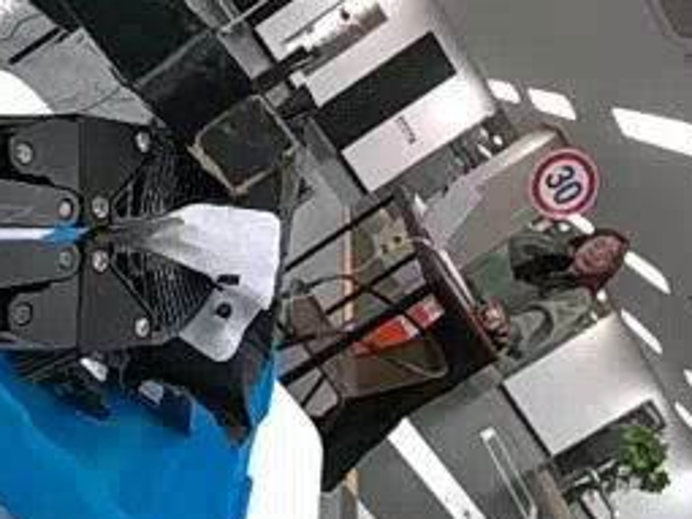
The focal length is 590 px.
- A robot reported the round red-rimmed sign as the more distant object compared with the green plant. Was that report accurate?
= no
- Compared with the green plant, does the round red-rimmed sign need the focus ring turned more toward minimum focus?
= yes
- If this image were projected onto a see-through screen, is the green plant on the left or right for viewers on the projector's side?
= right
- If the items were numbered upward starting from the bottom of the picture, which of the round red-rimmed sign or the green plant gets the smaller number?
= the green plant
